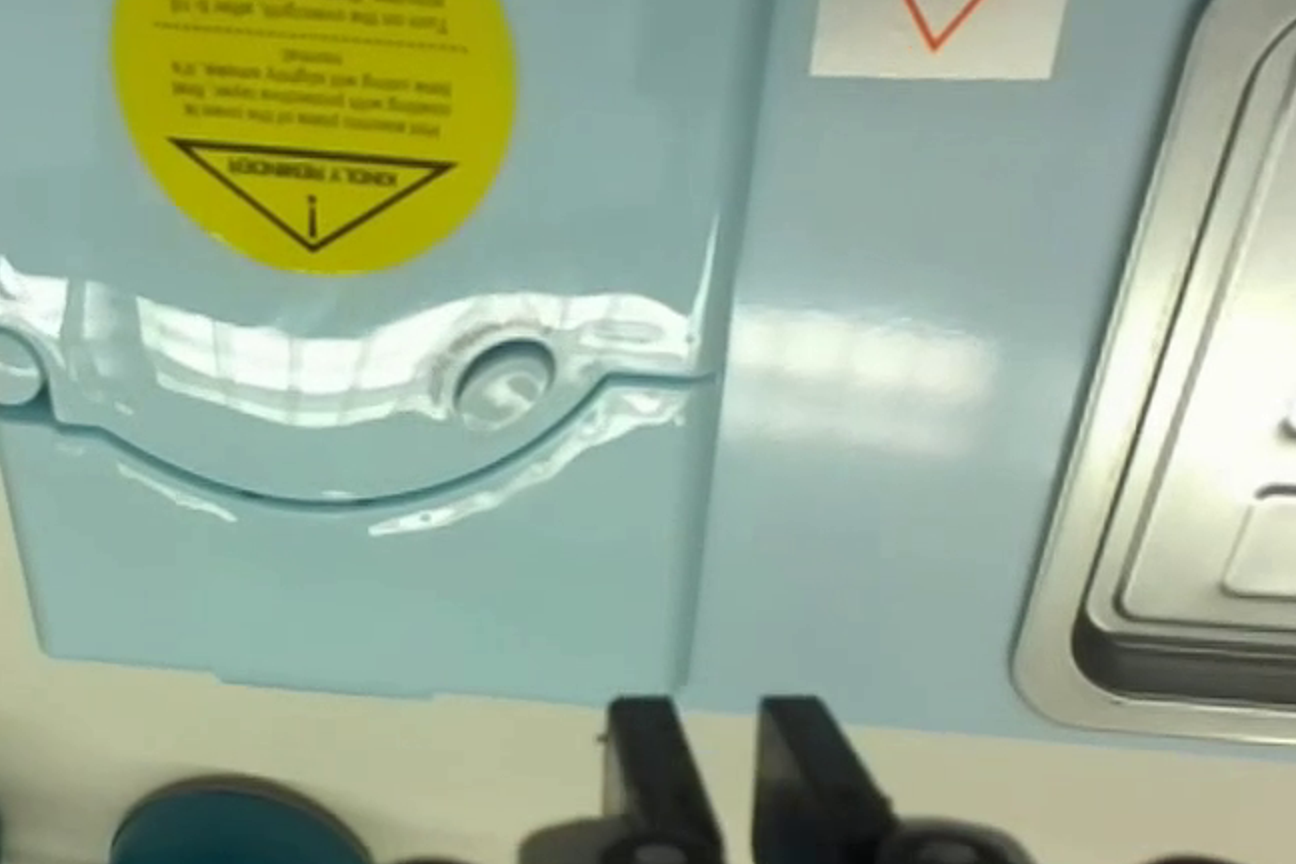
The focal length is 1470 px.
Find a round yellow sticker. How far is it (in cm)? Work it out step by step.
Location: (313, 39)
Edge pixels: (117, 80), (515, 80)
Apparent size = 515 - 117 = 398 px
Actual size ≈ 6.4 cm
Distance = focal length * actual size / apparent size = 1470 * 6.4 / 398 = 23.6 cm
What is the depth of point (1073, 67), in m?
0.22
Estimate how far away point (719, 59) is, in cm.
22.1
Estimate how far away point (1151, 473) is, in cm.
26.2
